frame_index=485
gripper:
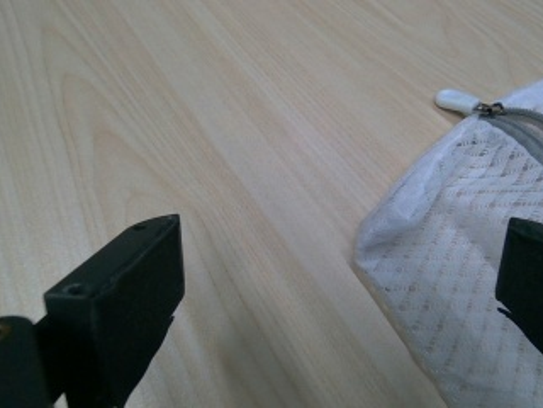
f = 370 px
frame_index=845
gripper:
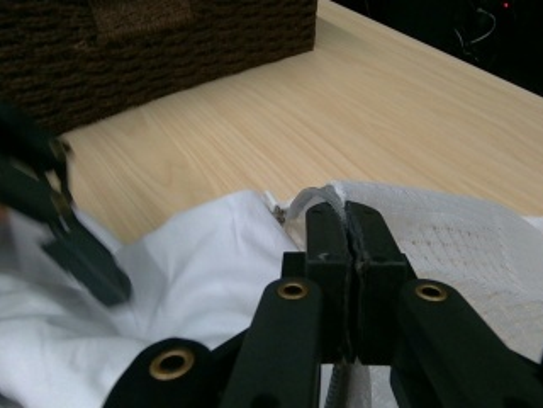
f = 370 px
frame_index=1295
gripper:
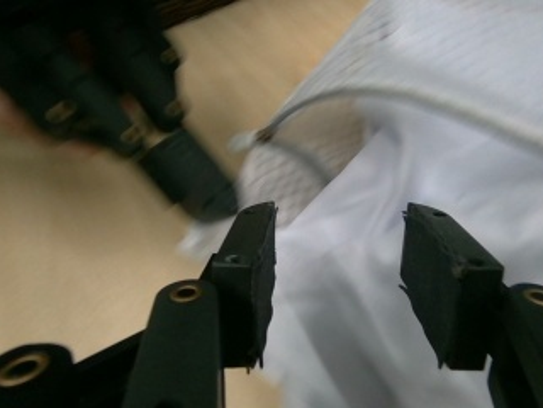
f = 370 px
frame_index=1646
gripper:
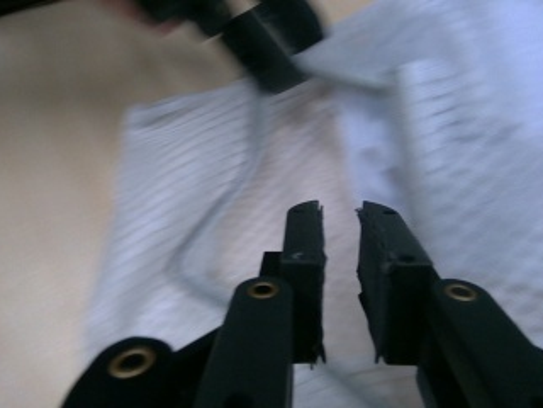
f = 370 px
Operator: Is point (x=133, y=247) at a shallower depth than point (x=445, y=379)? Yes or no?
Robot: no
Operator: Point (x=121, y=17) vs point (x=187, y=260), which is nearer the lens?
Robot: point (x=187, y=260)
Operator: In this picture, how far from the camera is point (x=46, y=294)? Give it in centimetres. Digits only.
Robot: 18
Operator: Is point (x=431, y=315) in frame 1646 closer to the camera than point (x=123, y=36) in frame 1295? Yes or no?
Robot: yes
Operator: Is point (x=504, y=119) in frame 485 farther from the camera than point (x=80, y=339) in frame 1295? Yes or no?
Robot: no
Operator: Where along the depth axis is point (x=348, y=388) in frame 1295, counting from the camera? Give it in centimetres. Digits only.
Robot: 15
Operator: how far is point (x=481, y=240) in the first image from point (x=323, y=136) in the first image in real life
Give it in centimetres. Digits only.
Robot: 7
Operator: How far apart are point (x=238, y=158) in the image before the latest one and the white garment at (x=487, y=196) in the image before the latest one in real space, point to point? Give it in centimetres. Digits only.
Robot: 14
